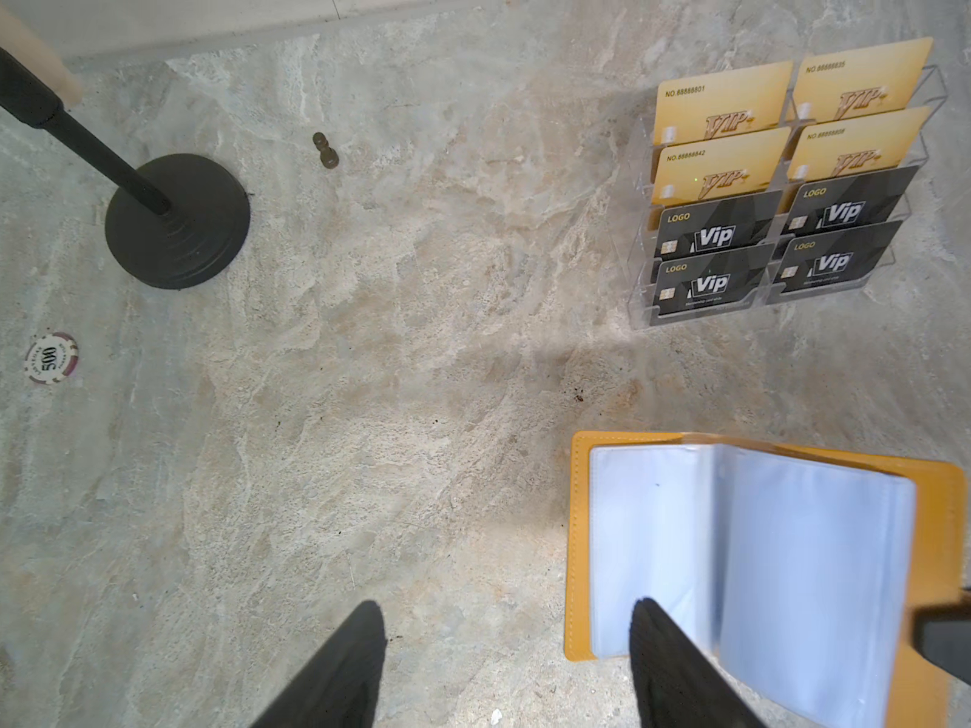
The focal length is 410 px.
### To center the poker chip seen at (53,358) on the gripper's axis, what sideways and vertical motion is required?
Shift 14.3 in to the left and 1.6 in down.

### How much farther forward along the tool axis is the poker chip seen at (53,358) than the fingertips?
Still 9.2 in.

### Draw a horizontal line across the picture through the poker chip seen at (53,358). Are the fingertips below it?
Yes.

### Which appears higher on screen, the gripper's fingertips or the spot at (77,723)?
In the shot, the gripper's fingertips appear higher than the spot at (77,723).

